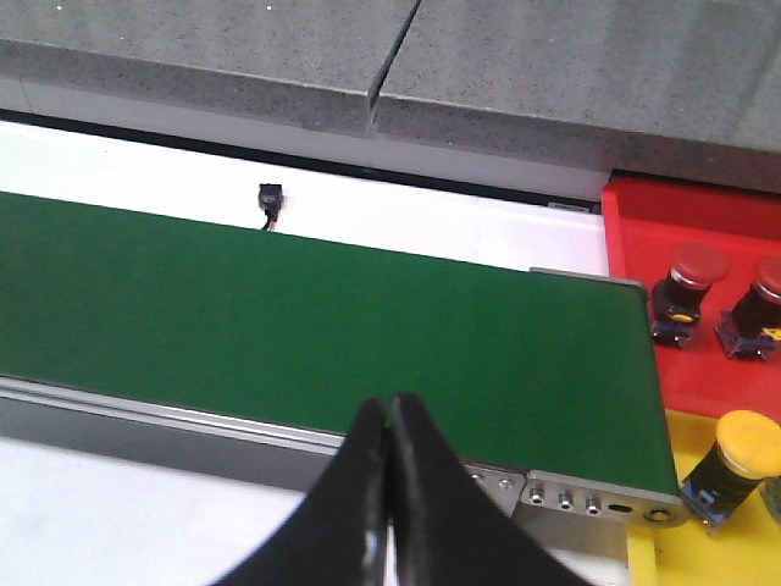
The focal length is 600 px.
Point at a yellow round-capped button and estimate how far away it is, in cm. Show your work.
Position in the image: (747, 434)
Edge pixels: (748, 410), (748, 477)
Size in pixels = 477 - 410 = 67 px
Real size ≈ 3.6 cm
Distance = focal length * real size / size in pixels = 600 * 3.6 / 67 = 32.2 cm
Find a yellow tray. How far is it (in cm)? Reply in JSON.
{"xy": [681, 556], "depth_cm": 35.0}
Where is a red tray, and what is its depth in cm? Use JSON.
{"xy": [652, 216], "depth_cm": 56.0}
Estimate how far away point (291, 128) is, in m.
0.577
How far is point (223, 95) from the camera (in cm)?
55.4
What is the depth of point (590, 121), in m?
0.509
